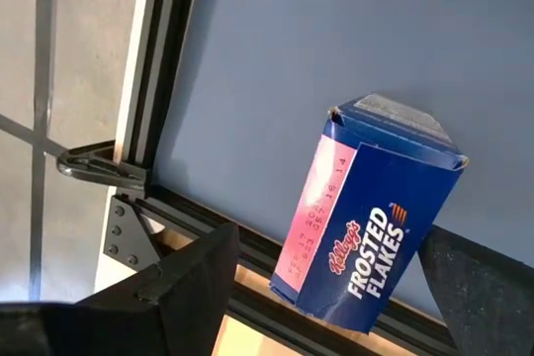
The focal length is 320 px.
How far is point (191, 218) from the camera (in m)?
0.24
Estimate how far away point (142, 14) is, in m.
0.20
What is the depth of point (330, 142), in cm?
8.9
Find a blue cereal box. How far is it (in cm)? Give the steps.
Location: (389, 164)
Endpoints: (304, 188), (423, 236)
Size in the image = sqrt((423 - 304)^2 + (236 - 188)^2) = 128 px
Physical size ≈ 3.7 cm
Depth = focal length * physical size / size in the image = 320 * 3.7 / 128 = 9.2 cm
